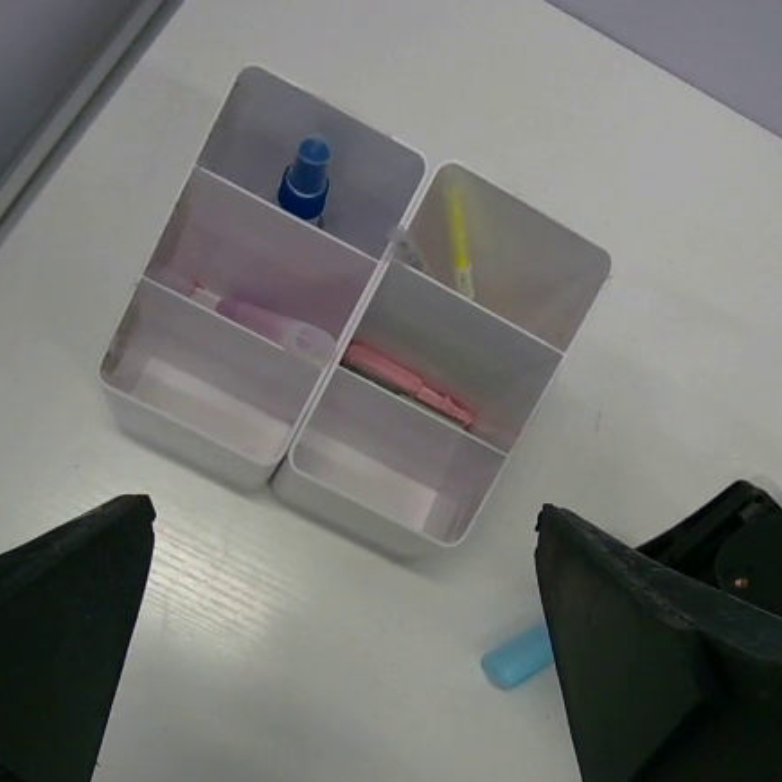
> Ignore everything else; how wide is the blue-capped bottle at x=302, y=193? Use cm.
2.1
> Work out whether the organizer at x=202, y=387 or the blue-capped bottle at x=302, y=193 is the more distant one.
organizer
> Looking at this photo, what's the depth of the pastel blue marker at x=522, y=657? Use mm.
385
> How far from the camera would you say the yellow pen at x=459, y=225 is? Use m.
0.336
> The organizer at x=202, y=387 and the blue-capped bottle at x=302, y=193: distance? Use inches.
5.1
